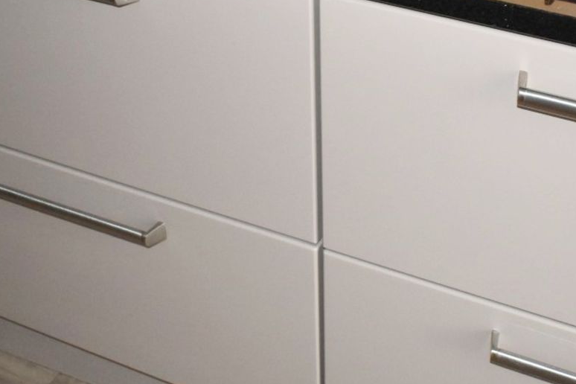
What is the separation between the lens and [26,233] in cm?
171

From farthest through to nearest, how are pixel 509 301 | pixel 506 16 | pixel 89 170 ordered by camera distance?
pixel 89 170
pixel 509 301
pixel 506 16

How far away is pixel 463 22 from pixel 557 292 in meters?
0.35

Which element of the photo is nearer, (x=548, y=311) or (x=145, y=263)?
(x=548, y=311)

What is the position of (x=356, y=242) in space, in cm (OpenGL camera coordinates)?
(9, -6, -138)

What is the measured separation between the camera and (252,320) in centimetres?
156

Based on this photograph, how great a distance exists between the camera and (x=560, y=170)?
1172mm

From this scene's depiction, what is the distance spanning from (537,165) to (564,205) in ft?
0.18

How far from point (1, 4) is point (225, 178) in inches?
14.8

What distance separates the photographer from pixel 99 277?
1683mm

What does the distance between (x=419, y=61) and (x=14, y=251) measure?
0.83 m

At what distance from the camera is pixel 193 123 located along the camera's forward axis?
4.62 feet

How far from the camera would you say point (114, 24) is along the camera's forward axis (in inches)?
54.6

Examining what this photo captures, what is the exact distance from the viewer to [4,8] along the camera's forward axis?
1475 mm

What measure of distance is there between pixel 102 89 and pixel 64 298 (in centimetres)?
43

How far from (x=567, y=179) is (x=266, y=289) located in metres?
0.49

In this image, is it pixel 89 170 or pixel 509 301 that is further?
pixel 89 170

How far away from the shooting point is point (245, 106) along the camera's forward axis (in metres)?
1.35

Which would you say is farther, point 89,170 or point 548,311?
point 89,170

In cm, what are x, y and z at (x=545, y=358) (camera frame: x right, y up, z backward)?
(31, -20, -132)

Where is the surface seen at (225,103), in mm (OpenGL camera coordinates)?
(-77, 110, -1362)

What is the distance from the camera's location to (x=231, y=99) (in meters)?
1.36

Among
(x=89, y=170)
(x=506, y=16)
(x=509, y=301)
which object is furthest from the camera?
(x=89, y=170)
